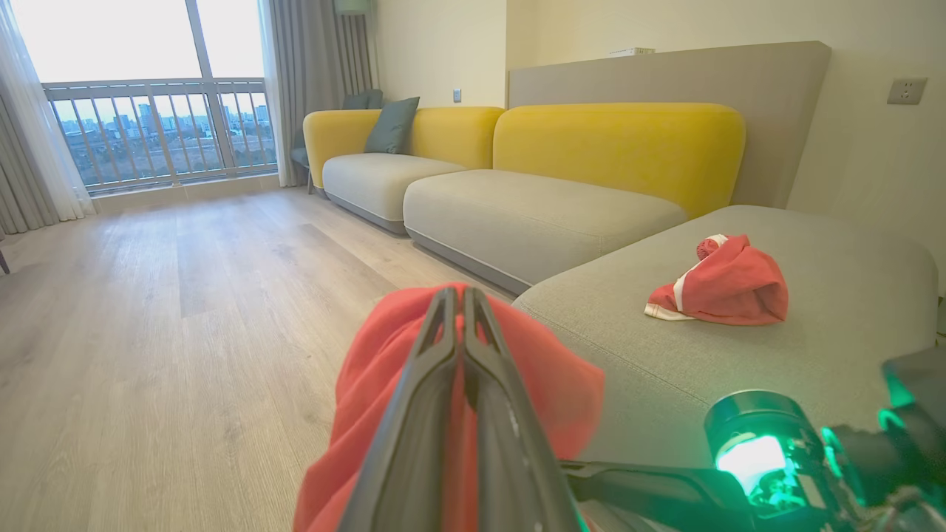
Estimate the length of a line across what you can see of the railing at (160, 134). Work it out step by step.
Real span ≈ 86.2 cm
Edges: (155, 79), (166, 184)
Apparent span = √((166 - 155)² + (184 - 79)²) = 106 px
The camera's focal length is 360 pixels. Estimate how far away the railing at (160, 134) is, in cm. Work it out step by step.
Distance from the camera = focal length × real span / apparent span = 360 × 86.2 / 106 = 292.8 cm
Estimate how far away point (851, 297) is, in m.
0.593
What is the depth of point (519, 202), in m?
1.299
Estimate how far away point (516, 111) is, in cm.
201.9
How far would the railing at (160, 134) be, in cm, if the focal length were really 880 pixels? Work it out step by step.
Distance from the camera = focal length × real span / apparent span = 880 × 86.2 / 106 = 715.6 cm
